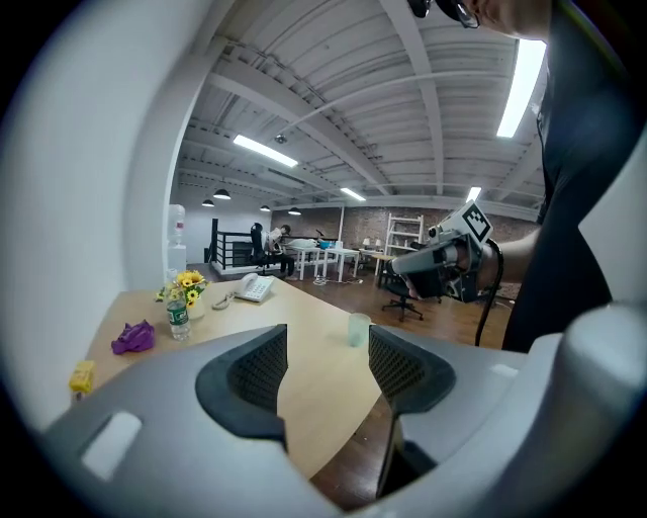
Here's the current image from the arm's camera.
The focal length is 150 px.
Input: i need the depth for the surface at 312,308
Give it in millimeters.
Output: Roughly 737 millimeters
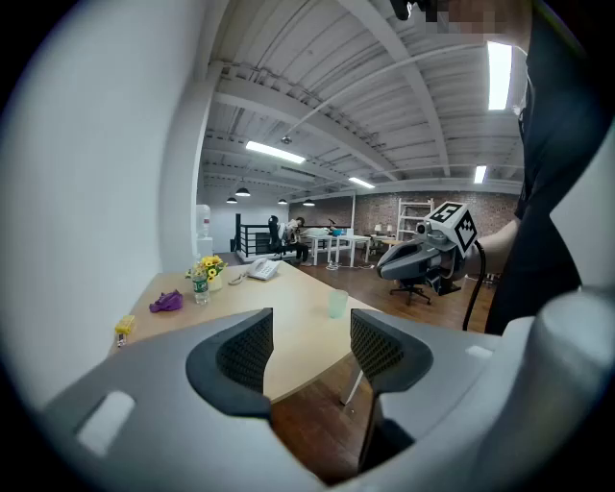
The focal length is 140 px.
Input: i need the depth for the surface at 390,145
Give it in millimeters.
Output: Roughly 2642 millimeters
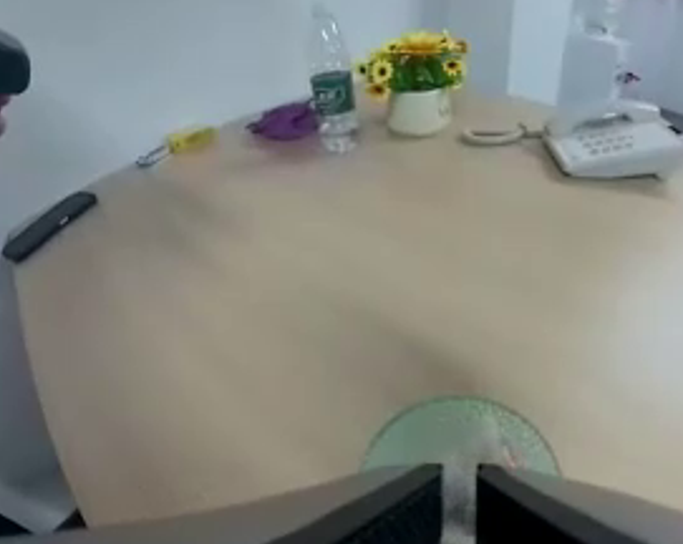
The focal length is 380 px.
Input: i need the depth for the surface at 515,217
Give it in millimeters.
Output: Roughly 410 millimeters
